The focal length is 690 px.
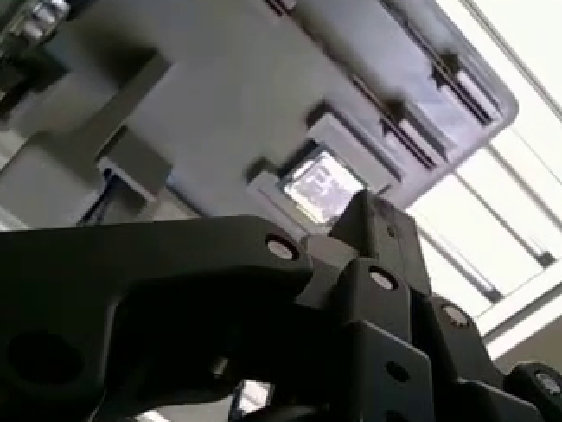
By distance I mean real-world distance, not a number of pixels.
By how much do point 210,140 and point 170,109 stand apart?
0.026m

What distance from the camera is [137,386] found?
0.095 metres

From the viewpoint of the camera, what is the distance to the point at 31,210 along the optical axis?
246 millimetres

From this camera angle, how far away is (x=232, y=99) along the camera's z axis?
0.364 metres

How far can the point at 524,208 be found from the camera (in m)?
0.385

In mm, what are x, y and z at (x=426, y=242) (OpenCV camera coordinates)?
(87, 19, 401)

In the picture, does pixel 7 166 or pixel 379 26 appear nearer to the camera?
pixel 7 166

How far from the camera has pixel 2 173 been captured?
0.792ft

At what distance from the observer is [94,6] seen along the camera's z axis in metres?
0.349

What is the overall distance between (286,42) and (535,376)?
267 mm

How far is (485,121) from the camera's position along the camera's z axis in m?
0.348

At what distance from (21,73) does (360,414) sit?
0.312m

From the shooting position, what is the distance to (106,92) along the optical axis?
37.0cm

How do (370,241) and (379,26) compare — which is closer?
(370,241)

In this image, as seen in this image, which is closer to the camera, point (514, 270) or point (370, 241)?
point (370, 241)

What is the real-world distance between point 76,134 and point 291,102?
133 millimetres

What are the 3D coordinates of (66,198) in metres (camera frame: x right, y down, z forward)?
(-0.073, -0.004, 0.243)

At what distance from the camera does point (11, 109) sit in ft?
1.096

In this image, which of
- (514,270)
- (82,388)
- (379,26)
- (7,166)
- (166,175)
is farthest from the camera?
(514,270)

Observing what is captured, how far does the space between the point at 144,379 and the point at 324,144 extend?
10.84 inches

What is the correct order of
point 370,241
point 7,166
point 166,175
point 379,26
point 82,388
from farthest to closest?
point 166,175 → point 379,26 → point 7,166 → point 370,241 → point 82,388

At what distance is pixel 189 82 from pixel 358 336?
28.8 cm

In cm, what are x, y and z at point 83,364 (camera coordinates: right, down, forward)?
(-2.1, 1.6, 7.3)
